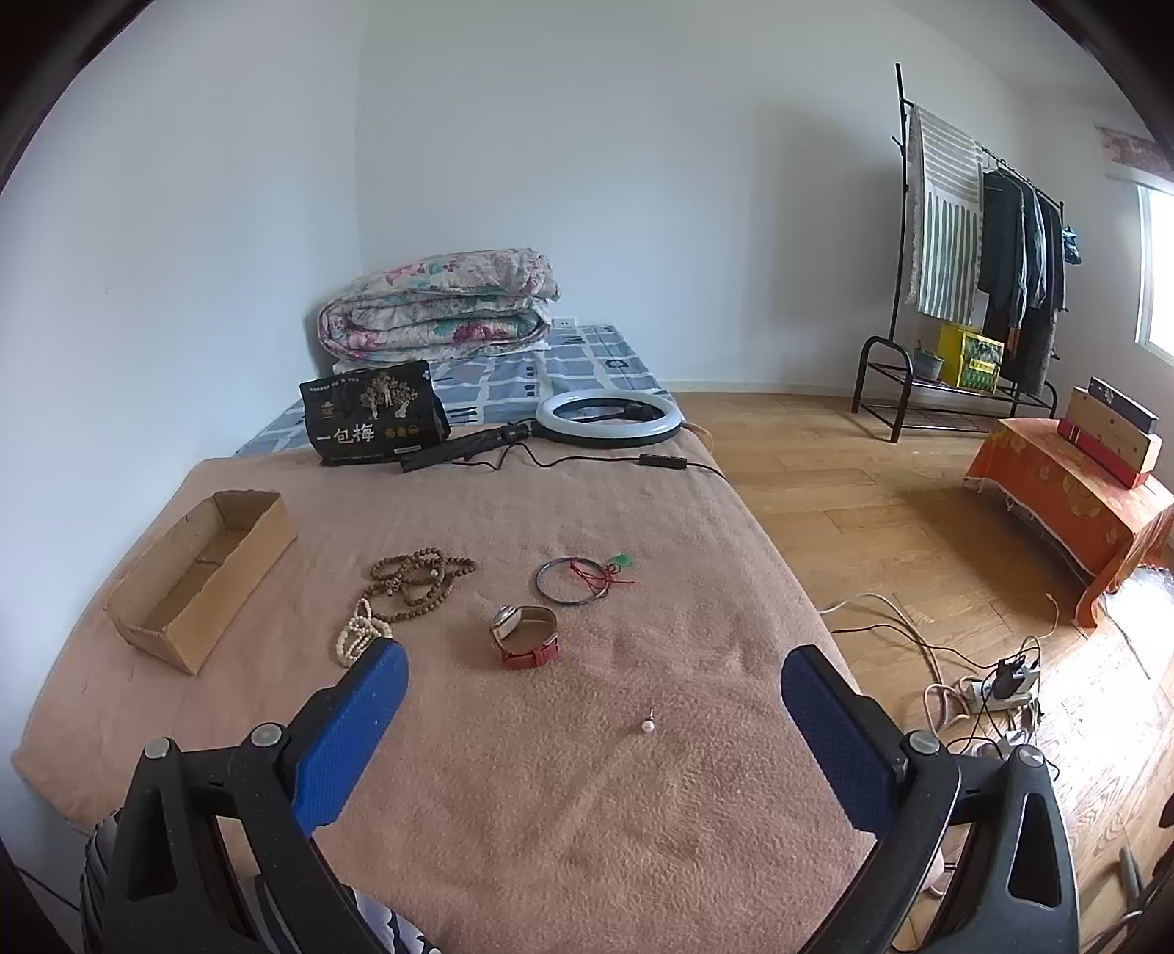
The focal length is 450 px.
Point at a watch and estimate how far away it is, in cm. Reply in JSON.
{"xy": [507, 617], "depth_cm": 38.0}
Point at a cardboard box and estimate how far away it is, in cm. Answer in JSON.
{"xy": [213, 581], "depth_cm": 34.1}
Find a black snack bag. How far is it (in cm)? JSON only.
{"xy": [373, 415], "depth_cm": 64.0}
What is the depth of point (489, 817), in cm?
24.3
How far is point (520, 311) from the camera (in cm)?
123.5
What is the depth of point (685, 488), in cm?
59.3
